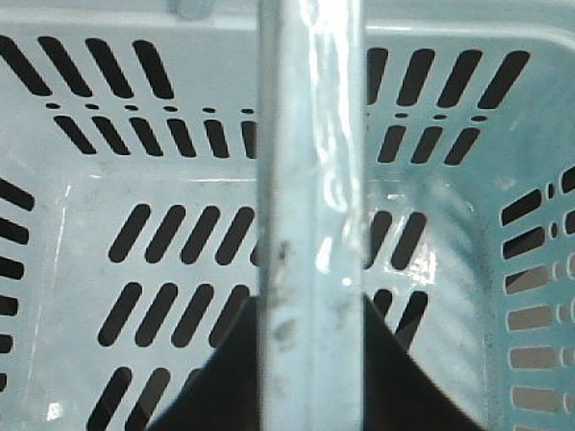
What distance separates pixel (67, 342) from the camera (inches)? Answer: Looks like 12.6 inches.
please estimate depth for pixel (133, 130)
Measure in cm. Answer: Estimated at 29.5 centimeters.
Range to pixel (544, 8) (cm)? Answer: Roughly 20.0 centimeters.
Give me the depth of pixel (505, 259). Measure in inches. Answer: 11.9 inches, roughly.
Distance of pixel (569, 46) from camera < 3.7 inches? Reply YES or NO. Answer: NO.
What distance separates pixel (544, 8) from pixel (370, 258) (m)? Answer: approx 0.165 meters
